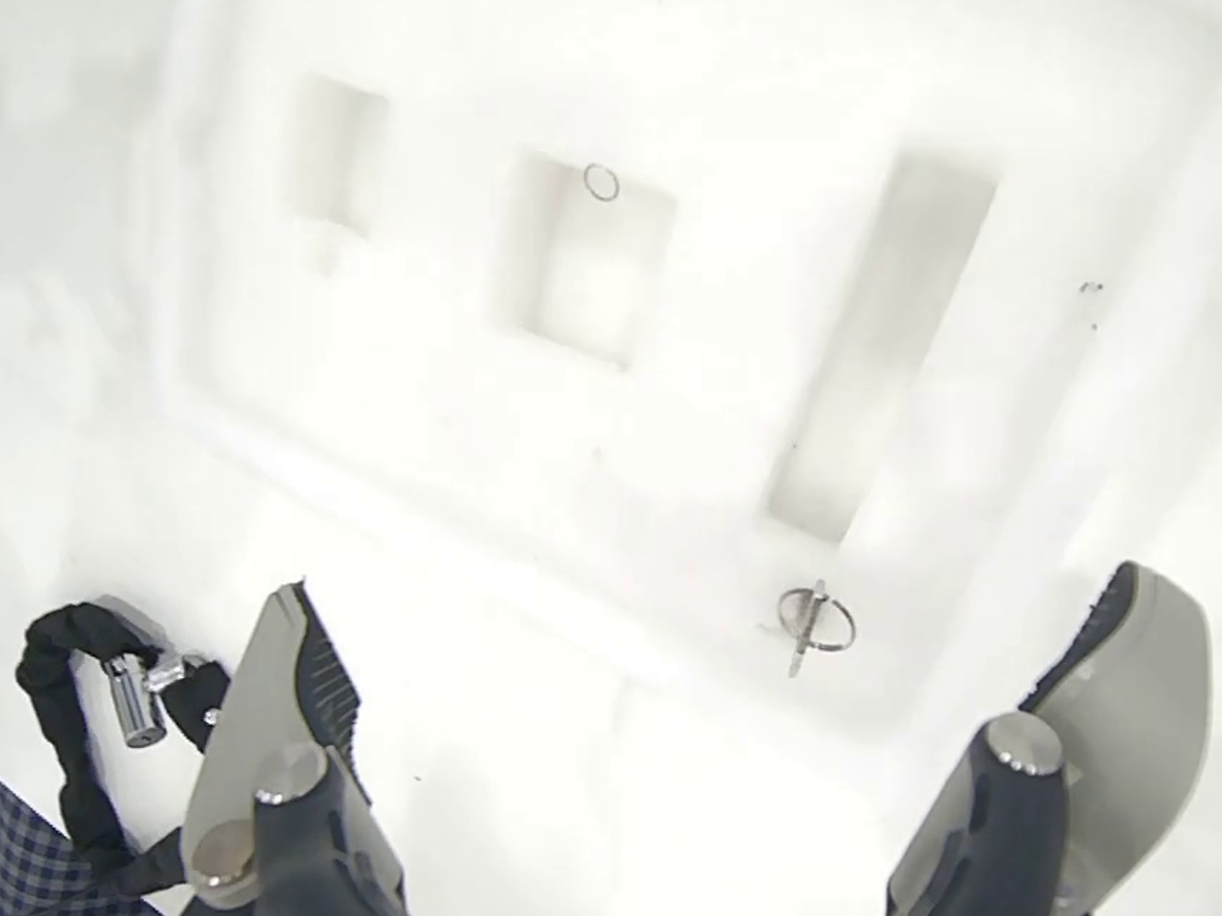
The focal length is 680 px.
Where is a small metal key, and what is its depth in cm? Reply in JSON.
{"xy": [818, 628], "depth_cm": 18.9}
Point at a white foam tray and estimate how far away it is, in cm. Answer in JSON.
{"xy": [704, 24], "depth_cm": 16.4}
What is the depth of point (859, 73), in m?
0.154
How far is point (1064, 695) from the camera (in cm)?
8.4
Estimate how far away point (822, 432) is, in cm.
17.7
